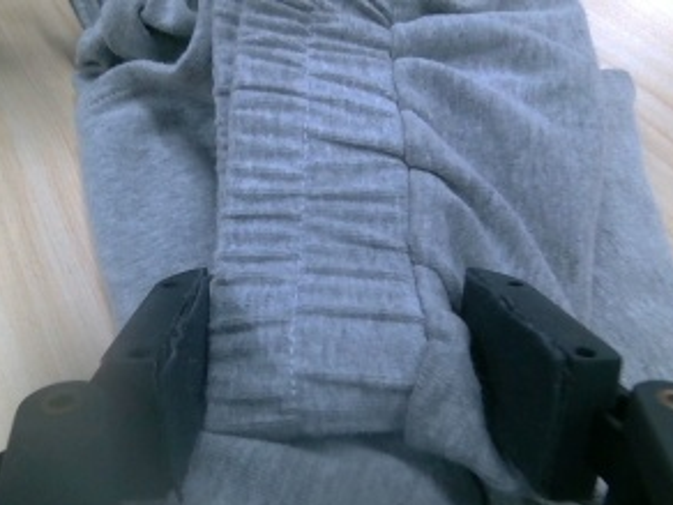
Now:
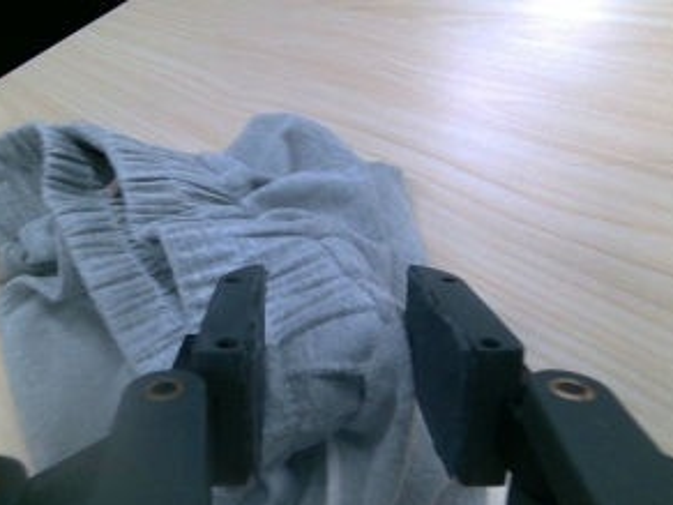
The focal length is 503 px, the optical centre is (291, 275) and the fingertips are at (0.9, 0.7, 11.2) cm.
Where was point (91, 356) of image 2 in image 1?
[203, 204]
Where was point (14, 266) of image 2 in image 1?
[122, 39]
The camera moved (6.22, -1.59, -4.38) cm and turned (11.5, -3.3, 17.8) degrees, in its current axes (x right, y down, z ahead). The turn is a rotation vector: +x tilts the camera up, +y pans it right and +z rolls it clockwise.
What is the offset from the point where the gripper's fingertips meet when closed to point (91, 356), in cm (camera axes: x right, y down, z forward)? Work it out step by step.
Same point in image 1: (203, 204)
Lens distortion: small
Without the rotation = (203, 204) rotated by (-11.5, 3.3, -17.8) degrees = (231, 330)
Disparity in x = 231 - 91 = 140 px
Pixels from centre = 231 - 291 = -60 px
Depth = (focal length * move right - pixels from centre * move ahead) / disparity = (503 * 6.22 - (-60) * (-4.38)) / 140 = (3128.66 - 262.8) / 140 = 2865.86 / 140 = 20.5 cm
Right of the camera = (x - centre x) * depth / focal length = (91 - 291) * 20.5 / 503 = -8.2 cm
Down from the camera = (y - centre y) * depth / focal length = (356 - 275) * 20.5 / 503 = 3.3 cm
From the fingertips = (right, down, depth) - fingertips = (-8.2, 3.3, 20.5) - (0.9, 0.7, 11.2) = (-9.1, 2.6, 9.3) cm
Would closing now pinch that exact spot? no
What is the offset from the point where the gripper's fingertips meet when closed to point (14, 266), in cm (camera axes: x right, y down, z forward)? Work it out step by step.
Same point in image 1: (122, 39)
Lens distortion: small
Without the rotation = (122, 39) rotated by (-11.5, 3.3, -17.8) degrees = (118, 207)
Disparity in x = 118 - 14 = 104 px
Pixels from centre = 118 - 291 = -173 px
Depth = (focal length * move right - pixels from centre * move ahead) / disparity = (503 * 6.22 - (-173) * (-4.38)) / 104 = (3128.66 - 757.74) / 104 = 2370.92 / 104 = 22.8 cm
Right of the camera = (x - centre x) * depth / focal length = (14 - 291) * 22.8 / 503 = -12.6 cm
Down from the camera = (y - centre y) * depth / focal length = (266 - 275) * 22.8 / 503 = -0.4 cm
From the fingertips = (right, down, depth) - fingertips = (-12.6, -0.4, 22.8) - (0.9, 0.7, 11.2) = (-13.5, -1.1, 11.6) cm
Would closing now pinch that exact spot? no
